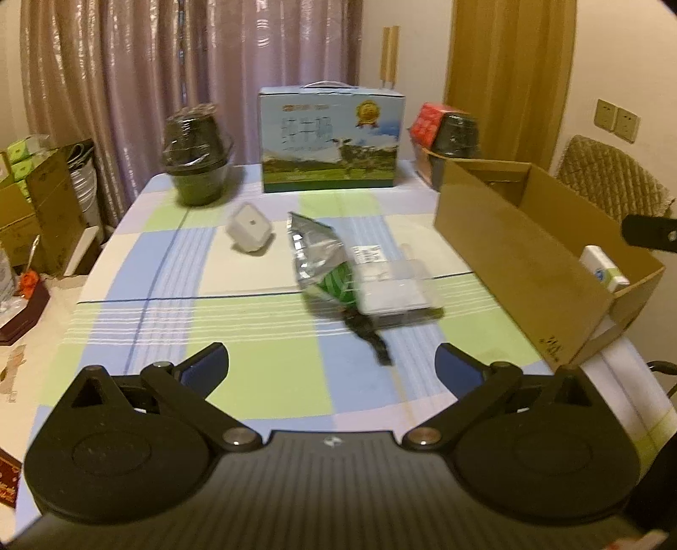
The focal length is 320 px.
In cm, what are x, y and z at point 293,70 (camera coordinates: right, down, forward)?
(-18.5, -92.5, 125.9)

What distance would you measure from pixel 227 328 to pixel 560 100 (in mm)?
1158

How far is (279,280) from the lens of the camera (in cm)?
41.3

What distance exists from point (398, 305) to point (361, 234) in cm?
19.3

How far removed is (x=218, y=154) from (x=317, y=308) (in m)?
0.343

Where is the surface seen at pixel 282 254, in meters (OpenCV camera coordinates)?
(-0.075, -0.022, 0.457)

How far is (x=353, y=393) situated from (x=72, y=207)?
135.3 cm

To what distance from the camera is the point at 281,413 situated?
26.4 cm

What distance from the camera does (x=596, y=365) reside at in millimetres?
290

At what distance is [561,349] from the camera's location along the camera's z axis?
27.8 cm

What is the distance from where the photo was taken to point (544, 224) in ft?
1.632

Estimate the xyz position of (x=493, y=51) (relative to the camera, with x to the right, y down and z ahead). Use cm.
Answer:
(43.7, -59.2, 62.6)

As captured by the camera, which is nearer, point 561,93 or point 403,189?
point 403,189

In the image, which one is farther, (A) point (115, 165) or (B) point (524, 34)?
(A) point (115, 165)

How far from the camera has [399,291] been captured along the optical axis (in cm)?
35.8

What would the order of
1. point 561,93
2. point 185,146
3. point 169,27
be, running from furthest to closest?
1. point 169,27
2. point 561,93
3. point 185,146

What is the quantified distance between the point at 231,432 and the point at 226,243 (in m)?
0.443

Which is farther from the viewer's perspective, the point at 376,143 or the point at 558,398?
the point at 376,143

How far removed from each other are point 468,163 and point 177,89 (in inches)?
51.62

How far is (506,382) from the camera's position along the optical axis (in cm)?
7.9

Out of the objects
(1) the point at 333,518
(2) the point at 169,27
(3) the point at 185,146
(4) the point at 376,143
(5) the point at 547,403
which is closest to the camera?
(1) the point at 333,518

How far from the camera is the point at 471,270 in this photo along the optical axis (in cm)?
44.6

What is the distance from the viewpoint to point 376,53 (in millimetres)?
1053
